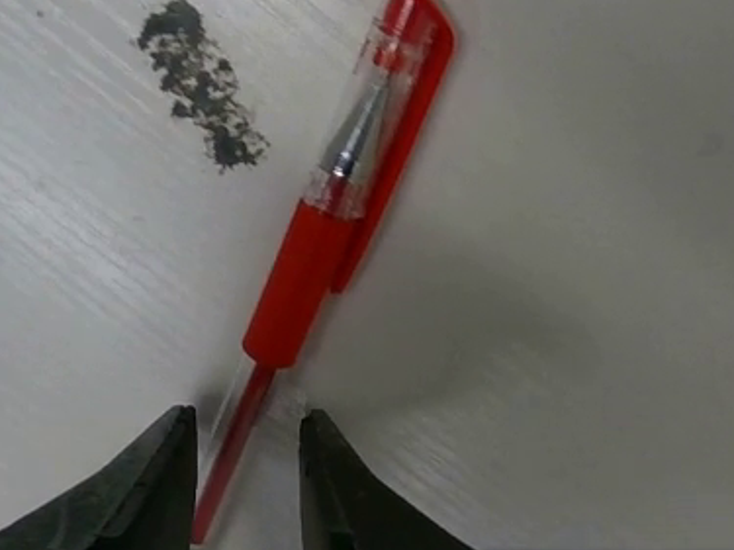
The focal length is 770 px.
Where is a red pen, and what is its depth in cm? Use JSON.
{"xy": [408, 47], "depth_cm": 11.2}
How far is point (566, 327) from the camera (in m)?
0.13
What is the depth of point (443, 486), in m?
0.15
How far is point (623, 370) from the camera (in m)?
0.13
